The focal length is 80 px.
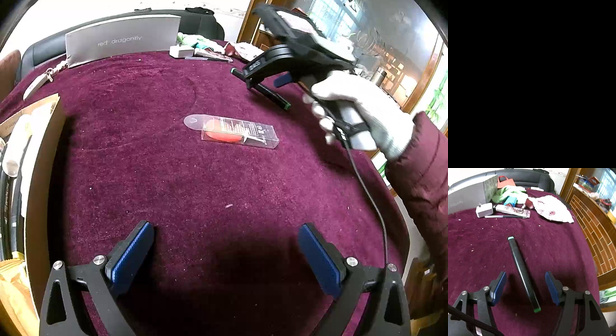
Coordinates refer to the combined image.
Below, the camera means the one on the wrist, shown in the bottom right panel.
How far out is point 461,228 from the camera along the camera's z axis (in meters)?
0.152

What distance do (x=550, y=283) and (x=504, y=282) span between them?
6.2cm

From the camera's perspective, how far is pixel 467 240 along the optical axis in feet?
0.466

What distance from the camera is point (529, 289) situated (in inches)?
4.57

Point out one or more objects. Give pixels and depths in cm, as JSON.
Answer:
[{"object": "white charger", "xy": [484, 210], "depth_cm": 16.8}, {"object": "tube", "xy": [511, 210], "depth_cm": 20.0}, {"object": "pen", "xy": [504, 216], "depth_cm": 19.4}, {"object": "black marker", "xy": [522, 270], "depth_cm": 12.9}]

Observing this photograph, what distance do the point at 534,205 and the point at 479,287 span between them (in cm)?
23.5

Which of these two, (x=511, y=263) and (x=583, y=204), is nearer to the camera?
(x=511, y=263)

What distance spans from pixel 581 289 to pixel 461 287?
0.250 metres

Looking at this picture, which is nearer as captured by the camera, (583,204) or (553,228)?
(553,228)

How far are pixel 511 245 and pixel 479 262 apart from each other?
2.84 inches

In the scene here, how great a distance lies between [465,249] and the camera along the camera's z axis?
13.2 centimetres

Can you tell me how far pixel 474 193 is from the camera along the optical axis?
146mm

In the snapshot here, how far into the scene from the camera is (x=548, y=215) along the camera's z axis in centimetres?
20.4

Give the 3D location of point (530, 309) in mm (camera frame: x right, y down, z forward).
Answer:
(0, 98, 110)

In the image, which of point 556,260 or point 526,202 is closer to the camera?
point 556,260

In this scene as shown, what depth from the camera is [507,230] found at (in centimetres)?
17.7

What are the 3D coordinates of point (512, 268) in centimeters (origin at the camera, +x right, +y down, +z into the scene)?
(-3.6, 3.1, 13.8)

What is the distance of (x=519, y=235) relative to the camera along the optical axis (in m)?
0.175
